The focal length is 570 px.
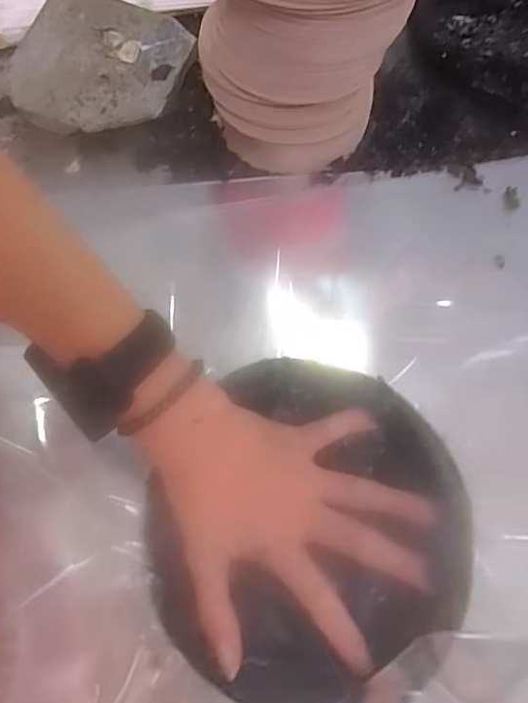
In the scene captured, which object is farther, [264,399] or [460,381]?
[460,381]

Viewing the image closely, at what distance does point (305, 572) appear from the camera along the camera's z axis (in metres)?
0.345

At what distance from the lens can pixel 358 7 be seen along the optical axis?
1.077 feet

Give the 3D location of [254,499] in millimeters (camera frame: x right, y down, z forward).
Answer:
(-6, 78, 345)

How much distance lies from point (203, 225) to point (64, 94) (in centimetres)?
18.2

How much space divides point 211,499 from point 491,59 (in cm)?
44.5

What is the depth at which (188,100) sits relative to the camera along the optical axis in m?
0.519

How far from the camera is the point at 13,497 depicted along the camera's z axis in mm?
431

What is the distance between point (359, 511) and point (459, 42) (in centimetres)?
42.4

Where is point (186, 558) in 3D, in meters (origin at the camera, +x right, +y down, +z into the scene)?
(-0.042, 0.105, 0.333)

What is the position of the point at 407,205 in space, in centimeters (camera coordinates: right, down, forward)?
(12.6, -13.0, 48.5)

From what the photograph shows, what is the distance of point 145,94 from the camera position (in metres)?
0.490

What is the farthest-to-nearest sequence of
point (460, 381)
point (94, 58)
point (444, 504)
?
point (94, 58)
point (460, 381)
point (444, 504)

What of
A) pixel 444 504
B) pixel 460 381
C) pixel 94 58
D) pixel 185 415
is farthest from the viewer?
pixel 94 58

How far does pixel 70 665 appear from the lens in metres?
0.434

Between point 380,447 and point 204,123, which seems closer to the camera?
point 380,447

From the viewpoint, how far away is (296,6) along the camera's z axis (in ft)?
1.071

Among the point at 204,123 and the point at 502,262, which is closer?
the point at 502,262

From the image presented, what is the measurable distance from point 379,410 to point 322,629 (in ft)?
0.387

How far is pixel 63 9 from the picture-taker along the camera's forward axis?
0.492 metres

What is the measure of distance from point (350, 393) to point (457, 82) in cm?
34.3

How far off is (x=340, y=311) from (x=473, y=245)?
127 mm

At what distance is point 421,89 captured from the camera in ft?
1.745
